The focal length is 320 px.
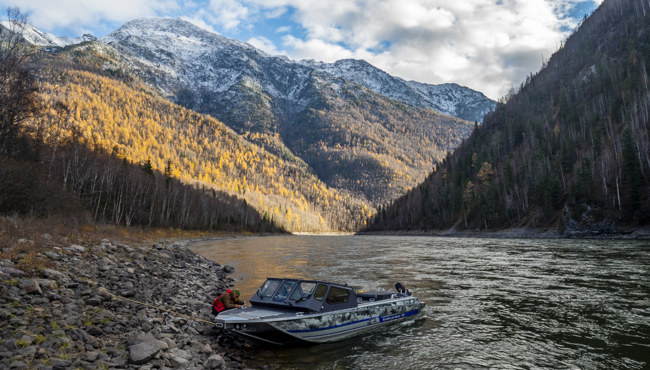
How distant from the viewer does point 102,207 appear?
6525 cm

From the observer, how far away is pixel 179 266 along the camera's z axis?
1117 inches

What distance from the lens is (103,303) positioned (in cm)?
1369

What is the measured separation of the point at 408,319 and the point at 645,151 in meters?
86.1

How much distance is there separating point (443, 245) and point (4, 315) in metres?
63.8

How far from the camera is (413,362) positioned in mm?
12336

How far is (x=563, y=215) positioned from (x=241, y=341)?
82.2m

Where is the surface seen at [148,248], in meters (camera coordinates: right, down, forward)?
(-17.34, 6.19, 31.84)

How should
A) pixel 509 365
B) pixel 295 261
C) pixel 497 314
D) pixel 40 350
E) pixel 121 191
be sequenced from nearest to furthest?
pixel 40 350 → pixel 509 365 → pixel 497 314 → pixel 295 261 → pixel 121 191

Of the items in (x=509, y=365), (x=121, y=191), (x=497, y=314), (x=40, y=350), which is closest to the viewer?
(x=40, y=350)

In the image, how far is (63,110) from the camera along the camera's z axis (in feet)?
149

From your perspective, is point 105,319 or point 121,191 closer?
point 105,319

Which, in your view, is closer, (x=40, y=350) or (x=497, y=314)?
(x=40, y=350)

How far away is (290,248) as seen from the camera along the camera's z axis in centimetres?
6569

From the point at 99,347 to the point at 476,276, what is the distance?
27111mm

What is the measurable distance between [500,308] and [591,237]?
6227 centimetres

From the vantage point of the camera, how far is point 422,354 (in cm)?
1316

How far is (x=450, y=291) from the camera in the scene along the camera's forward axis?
76.4ft

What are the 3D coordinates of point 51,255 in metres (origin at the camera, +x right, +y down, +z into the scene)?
(-13.87, 3.59, 16.48)

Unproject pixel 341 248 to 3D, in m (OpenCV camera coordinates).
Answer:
(3.36, 12.96, 66.12)

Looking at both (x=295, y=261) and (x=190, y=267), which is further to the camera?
(x=295, y=261)

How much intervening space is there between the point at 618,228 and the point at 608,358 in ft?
227

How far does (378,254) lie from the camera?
167ft
